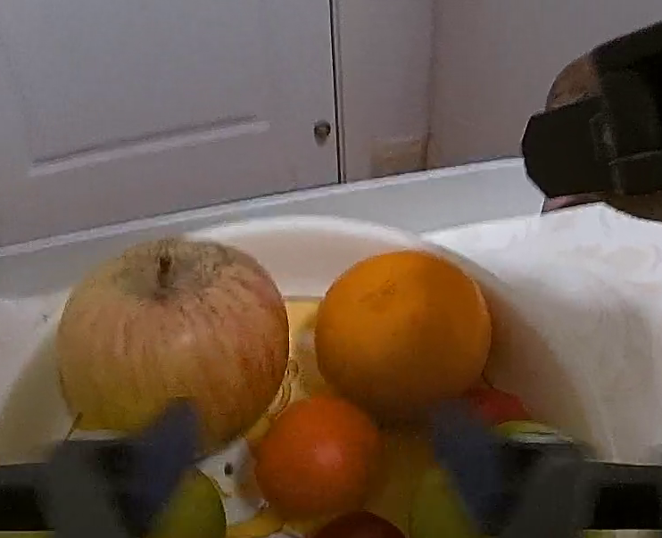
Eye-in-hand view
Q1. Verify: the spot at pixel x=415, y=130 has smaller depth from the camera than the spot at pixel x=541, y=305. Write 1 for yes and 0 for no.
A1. 0

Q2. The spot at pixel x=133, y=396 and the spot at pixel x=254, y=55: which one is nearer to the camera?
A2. the spot at pixel x=133, y=396

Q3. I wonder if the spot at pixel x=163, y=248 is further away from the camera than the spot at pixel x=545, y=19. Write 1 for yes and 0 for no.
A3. 0

